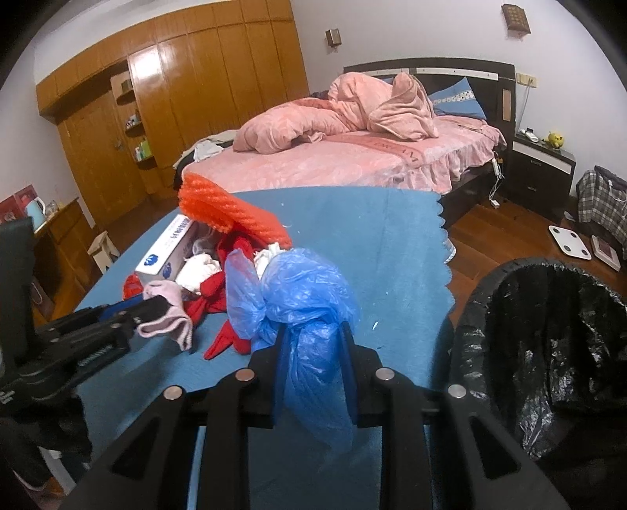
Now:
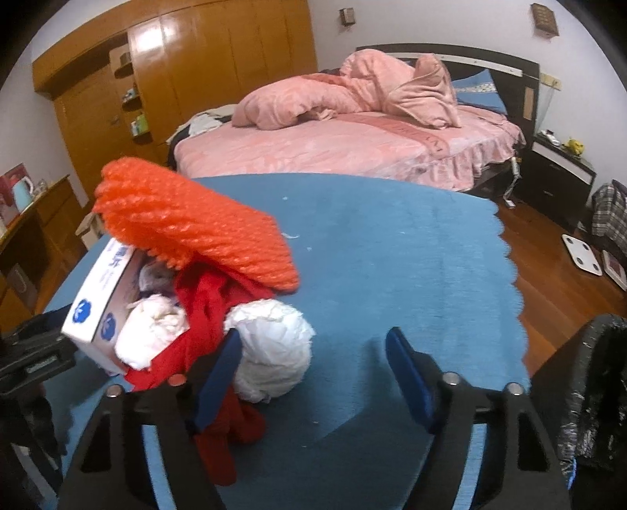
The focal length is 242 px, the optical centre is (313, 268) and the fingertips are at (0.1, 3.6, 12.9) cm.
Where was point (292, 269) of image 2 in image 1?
[287, 237]
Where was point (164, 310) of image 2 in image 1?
[208, 260]
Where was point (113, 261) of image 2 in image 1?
[173, 235]
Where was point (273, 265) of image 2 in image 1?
[277, 232]
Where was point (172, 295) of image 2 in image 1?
[212, 255]
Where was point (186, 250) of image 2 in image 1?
[231, 221]
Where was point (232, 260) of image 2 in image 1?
[255, 227]
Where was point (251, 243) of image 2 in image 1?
[265, 221]
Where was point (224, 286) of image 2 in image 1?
[250, 245]
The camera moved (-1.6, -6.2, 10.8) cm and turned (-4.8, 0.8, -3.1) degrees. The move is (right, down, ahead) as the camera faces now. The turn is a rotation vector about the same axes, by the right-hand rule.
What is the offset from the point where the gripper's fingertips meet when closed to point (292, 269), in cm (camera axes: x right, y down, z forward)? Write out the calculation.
Same point in image 1: (287, 237)
Lens distortion: small
Without the rotation = (287, 237) rotated by (4.8, -0.8, 3.1) degrees = (285, 215)
Shift in y = 215 − 269 = -54 px
Pixels from centre = 215 − 268 = -53 px
Depth = (focal length × move down − pixels from centre × move ahead) ÷ shift = (242 × (-6.2) − (-53) × 10.8) ÷ (-54) = (-1500.4 − (-572.4)) ÷ (-54) = -928 ÷ (-54) = 17.2 cm
Right of the camera = (x − centre x) × depth ÷ focal length = (292 − 313) × 17.2 ÷ 242 = -1.5 cm
Down from the camera = (y − centre y) × depth ÷ focal length = (269 − 268) × 17.2 ÷ 242 = 0.1 cm
Offset = (right, down, depth) − fingertips = (-1.5, 0.1, 17.2) − (0.1, 3.6, 12.9) = (-1.6, -3.5, 4.3) cm
Between the fingers? no
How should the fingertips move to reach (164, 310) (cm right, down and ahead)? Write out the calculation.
Same point in image 1: (208, 260)
Lens distortion: too large to triangulate
Depth ≈ 12.9 cm
Right of the camera ≈ -9.4 cm
Down from the camera ≈ 2.7 cm
Offset = (right, down, depth) − fingertips = (-9.4, 2.7, 12.9) − (0.1, 3.6, 12.9) = (-9.5, -0.9, 0.0) cm
Between the fingers? no
